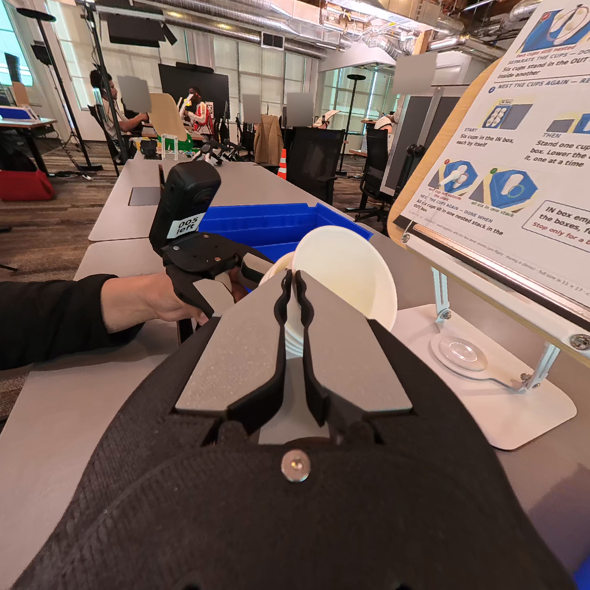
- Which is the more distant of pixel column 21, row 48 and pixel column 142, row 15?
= pixel column 21, row 48
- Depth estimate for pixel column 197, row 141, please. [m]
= 3.63
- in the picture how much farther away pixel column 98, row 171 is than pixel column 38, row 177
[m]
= 1.50
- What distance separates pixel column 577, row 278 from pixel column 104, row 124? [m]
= 4.42
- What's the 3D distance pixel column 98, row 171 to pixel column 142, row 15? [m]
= 4.27
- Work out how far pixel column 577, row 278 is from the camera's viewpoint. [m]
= 0.20
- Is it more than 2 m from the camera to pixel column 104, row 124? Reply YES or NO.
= YES
